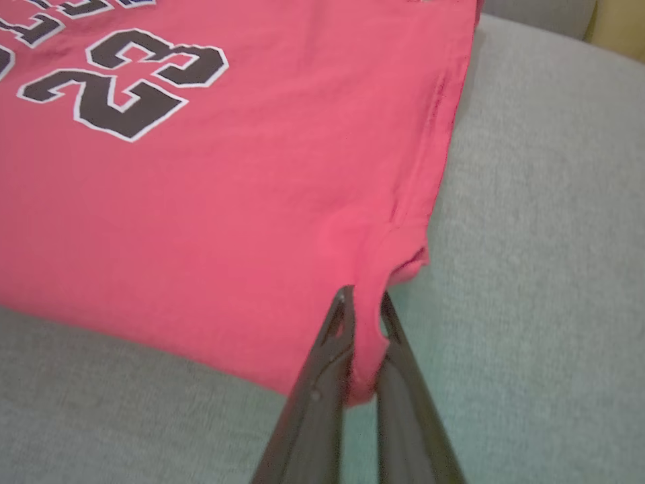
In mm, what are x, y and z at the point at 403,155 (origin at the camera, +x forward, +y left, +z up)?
(167, -41, 43)

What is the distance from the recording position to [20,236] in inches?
5.89

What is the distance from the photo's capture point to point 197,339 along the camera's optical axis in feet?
0.428

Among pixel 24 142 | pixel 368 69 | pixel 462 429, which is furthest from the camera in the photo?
pixel 368 69

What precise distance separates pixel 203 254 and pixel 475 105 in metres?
0.193

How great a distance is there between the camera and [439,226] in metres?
0.178

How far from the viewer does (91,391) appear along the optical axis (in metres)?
0.151

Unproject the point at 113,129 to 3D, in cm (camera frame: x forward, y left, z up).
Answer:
(17.3, 10.1, 5.4)

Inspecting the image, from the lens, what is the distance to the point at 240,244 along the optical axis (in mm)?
144

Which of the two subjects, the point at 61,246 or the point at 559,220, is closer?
the point at 61,246

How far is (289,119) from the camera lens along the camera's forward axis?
180 mm

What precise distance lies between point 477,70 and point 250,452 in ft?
0.892

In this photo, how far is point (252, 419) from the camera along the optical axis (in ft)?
0.475

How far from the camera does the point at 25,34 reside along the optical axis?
0.677 ft

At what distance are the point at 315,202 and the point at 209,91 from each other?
92 mm

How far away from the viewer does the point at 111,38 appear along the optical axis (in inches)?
8.28

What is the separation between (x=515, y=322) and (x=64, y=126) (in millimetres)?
245

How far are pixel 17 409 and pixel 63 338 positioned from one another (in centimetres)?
3.6

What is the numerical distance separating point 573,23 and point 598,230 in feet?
1.210

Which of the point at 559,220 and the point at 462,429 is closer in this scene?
the point at 462,429

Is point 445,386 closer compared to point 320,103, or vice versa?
point 445,386

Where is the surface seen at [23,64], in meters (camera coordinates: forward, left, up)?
(0.196, 0.163, 0.097)

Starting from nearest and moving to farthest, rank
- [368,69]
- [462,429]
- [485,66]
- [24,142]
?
[462,429] → [24,142] → [368,69] → [485,66]
